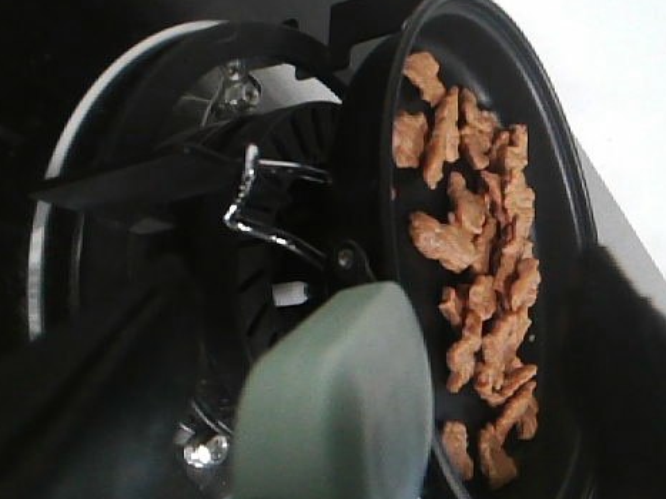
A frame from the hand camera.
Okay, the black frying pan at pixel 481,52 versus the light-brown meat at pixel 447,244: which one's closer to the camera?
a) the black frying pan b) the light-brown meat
b) the light-brown meat
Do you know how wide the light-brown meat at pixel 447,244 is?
0.5 inches
